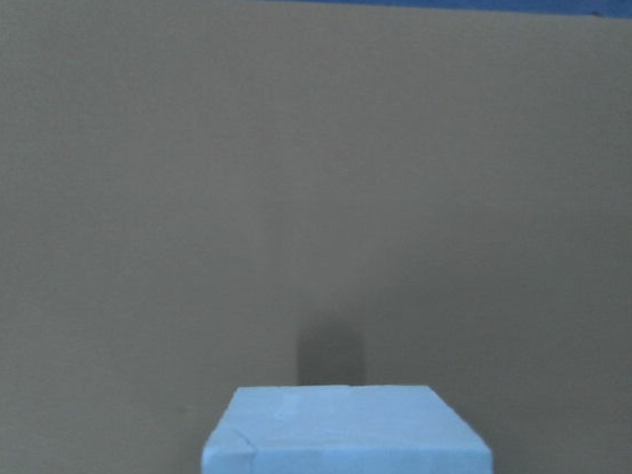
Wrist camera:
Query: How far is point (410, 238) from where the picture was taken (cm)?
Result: 20.2
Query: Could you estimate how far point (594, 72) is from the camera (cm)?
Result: 20.9
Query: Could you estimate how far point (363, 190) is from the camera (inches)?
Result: 8.0
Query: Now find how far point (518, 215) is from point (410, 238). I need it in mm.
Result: 43
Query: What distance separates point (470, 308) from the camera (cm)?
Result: 20.2
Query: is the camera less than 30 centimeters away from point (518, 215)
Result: Yep.
